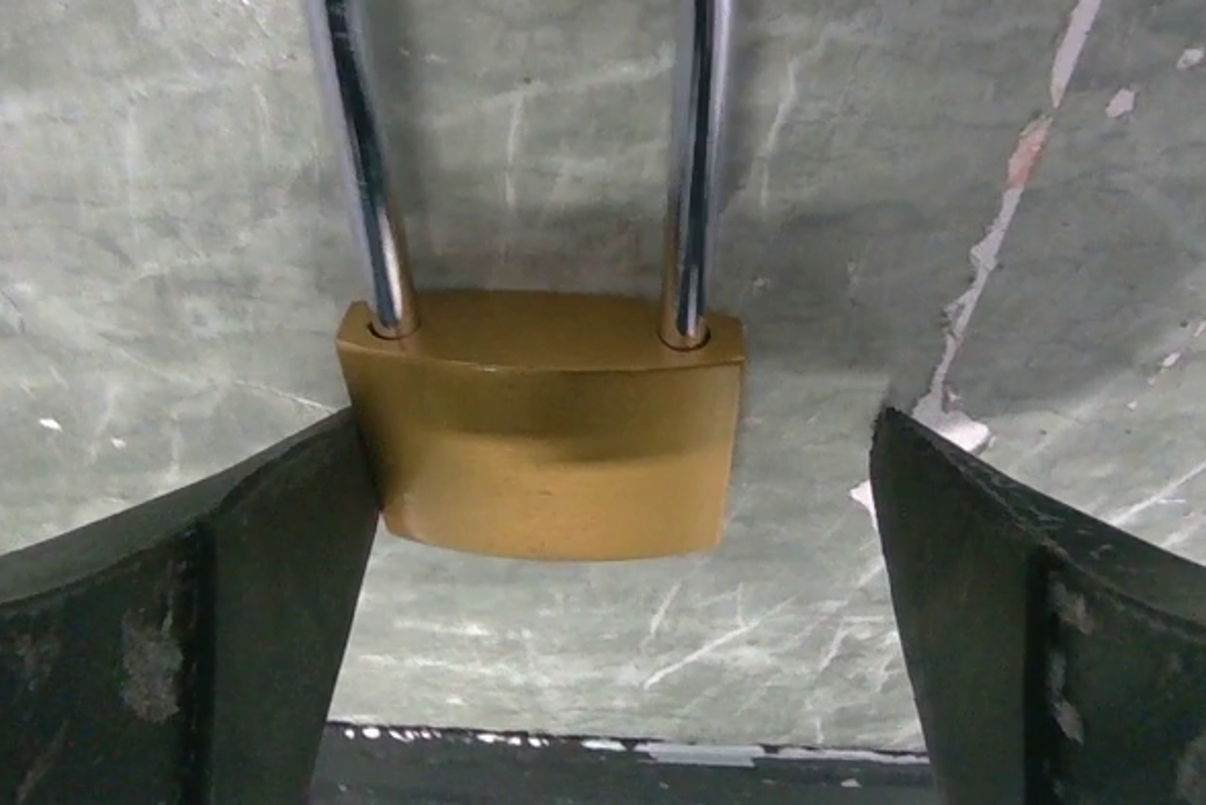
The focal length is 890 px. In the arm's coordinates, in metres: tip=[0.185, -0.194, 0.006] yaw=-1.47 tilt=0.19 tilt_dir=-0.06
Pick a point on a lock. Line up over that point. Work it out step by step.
Lock: pixel (541, 400)
Going straight down, the gripper lands at: (627, 422)
Gap right in the image ≈ -0.011 m
Gap up in the image ≈ 0.019 m
Image right, in the arm's axes = (cos(yaw), sin(yaw)) = (cos(-1.47), sin(-1.47)) = (0.101, -0.995)
Image up, in the arm's axes = (-sin(yaw), cos(yaw)) = (0.995, 0.101)
Move = gap right · image right + gap up · image up = -0.011 · (0.101, -0.995) + 0.019 · (0.995, 0.101) = (0.018, 0.013) m
Goal = tip + move = (0.185, -0.194) + (0.018, 0.013) = (0.203, -0.181) m
Distance to move = √(0.018² + 0.013²) = 0.022 m
Lined up before the move (within 0.02 m)? 0.022 ≥ 0.02, so no
